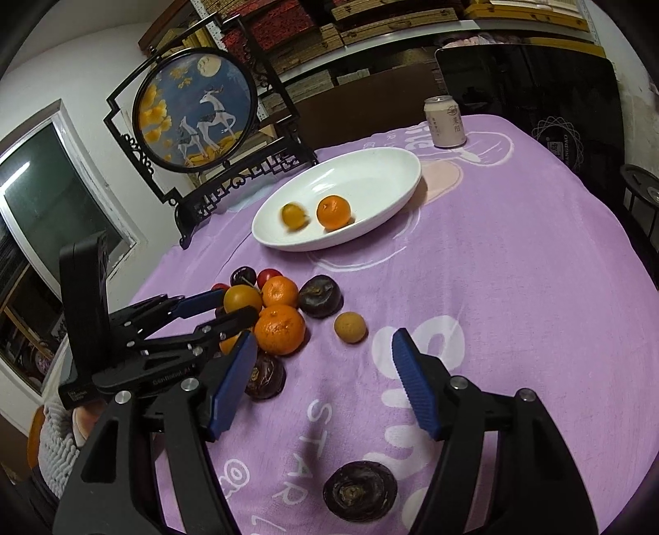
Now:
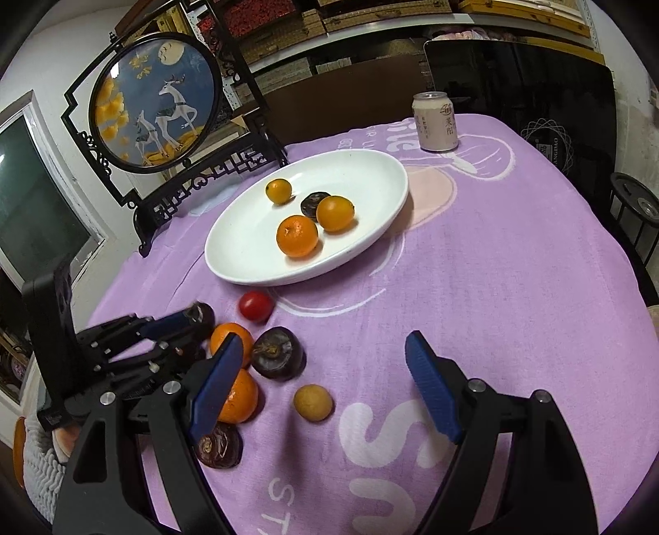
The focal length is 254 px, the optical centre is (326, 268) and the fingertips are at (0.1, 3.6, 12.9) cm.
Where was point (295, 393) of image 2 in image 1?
[335, 321]
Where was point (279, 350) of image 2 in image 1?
[322, 289]
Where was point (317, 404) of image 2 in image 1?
[354, 323]
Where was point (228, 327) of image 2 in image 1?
[277, 280]
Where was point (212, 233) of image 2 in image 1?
[257, 216]
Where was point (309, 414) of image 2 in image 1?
[347, 334]
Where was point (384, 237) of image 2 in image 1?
[404, 211]
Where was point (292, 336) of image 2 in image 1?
[332, 280]
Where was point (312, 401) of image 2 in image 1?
[350, 321]
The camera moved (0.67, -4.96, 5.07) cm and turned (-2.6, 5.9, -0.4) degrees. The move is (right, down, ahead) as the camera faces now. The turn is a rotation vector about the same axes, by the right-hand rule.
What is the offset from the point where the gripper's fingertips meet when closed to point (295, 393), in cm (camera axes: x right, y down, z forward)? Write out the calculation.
Same point in image 1: (335, 321)
Lens distortion: too large to triangulate
Depth by eye ≈ 15.1 cm
Right of the camera ≈ -2.0 cm
Down from the camera ≈ 8.2 cm
From the fingertips = (right, down, depth) − fingertips = (-2.0, 8.2, 15.1) − (0.1, 3.6, 12.9) = (-2.1, 4.6, 2.2) cm
Between the fingers? no
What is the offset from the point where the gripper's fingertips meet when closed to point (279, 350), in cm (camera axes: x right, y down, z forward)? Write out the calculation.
Same point in image 1: (322, 289)
Lens distortion: small
With the camera's turn undone = (322, 289) rotated by (2.6, -5.9, 0.4) degrees = (296, 277)
Shift in y = 277 − 350 = -73 px
Pixels from centre = 277 − 268 = 9 px
Depth = (focal length × move down − pixels from centre × move ahead) ÷ shift = (254 × (-4.96) − 9 × 5.07) ÷ (-73) = (-1259.84 − 45.63) ÷ (-73) = -1305.47 ÷ (-73) = 17.9 cm
Right of the camera ≈ -3.4 cm
Down from the camera ≈ 6.0 cm
From the fingertips = (right, down, depth) − fingertips = (-3.4, 6.0, 17.9) − (0.1, 3.6, 12.9) = (-3.5, 2.4, 5.0) cm
Between the fingers? no
